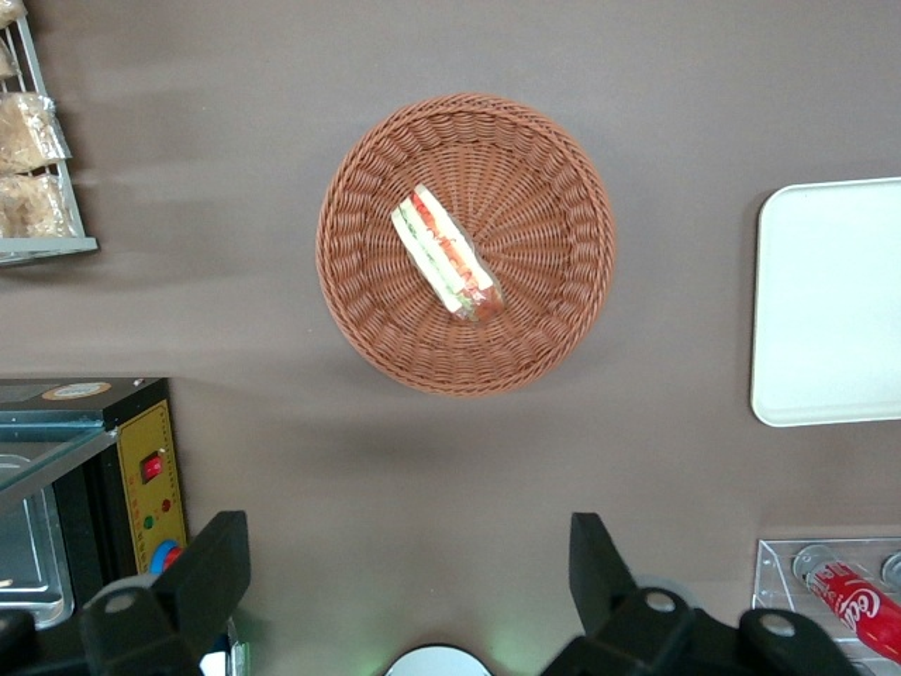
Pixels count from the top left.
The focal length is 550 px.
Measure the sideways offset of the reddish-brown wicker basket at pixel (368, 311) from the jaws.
7.7 centimetres left
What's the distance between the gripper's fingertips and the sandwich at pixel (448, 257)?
roughly 35.3 centimetres
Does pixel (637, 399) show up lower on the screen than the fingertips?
no
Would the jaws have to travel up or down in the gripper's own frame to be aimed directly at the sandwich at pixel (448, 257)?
up
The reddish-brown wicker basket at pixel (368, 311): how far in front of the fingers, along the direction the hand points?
roughly 42.8 centimetres
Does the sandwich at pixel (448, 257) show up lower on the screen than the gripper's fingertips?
no
